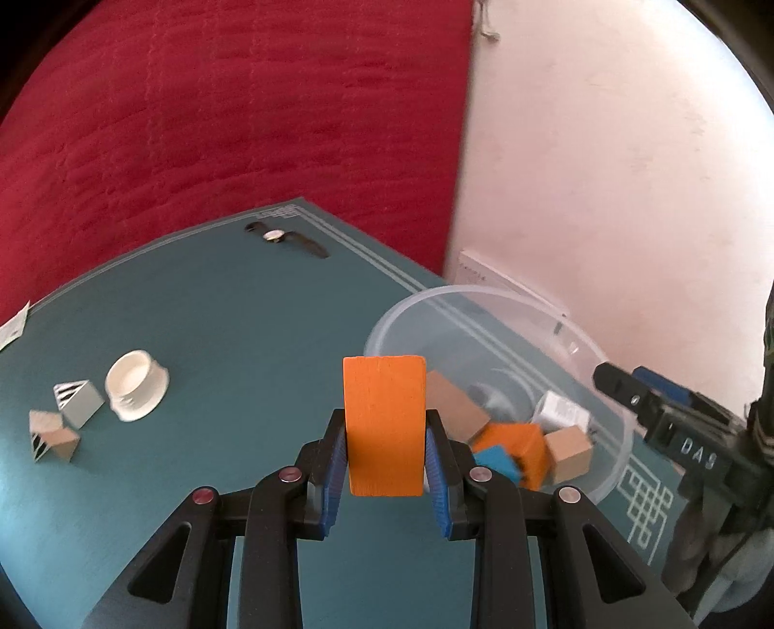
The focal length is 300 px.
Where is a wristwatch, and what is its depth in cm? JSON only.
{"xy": [259, 228], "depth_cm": 41.8}
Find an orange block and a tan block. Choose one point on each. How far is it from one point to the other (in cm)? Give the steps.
Orange block: at (382, 387), depth ≈ 10.3 cm
Tan block: at (571, 451), depth ≈ 16.6 cm
Offset in the image plane ≈ 13.9 cm
Depth offset = 16.6 - 10.3 = 6.3 cm
Total distance = √(offset in the image plane² + depth offset²) = √(13.9² + 6.3²) = 15.3 cm
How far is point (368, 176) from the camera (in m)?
0.629
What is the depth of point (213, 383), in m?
0.212
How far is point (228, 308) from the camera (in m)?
0.283
